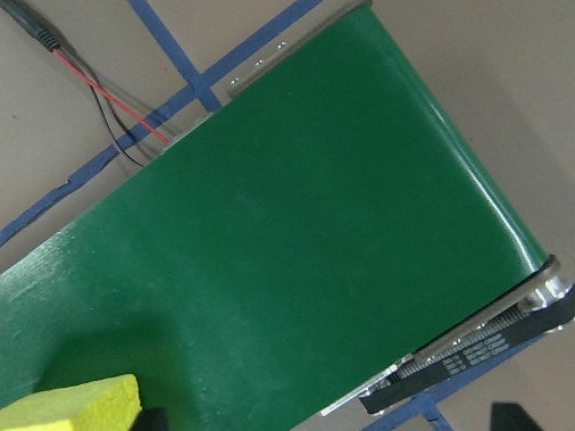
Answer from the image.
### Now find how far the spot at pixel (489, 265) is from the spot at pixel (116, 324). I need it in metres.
0.186 m.

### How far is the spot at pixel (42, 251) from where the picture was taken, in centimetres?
27.3 cm.

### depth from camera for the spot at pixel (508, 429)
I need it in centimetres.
13.2 cm.

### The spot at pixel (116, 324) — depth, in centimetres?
26.9 cm.

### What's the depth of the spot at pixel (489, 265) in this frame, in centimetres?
24.4 cm.

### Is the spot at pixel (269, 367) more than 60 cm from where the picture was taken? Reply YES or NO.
NO.

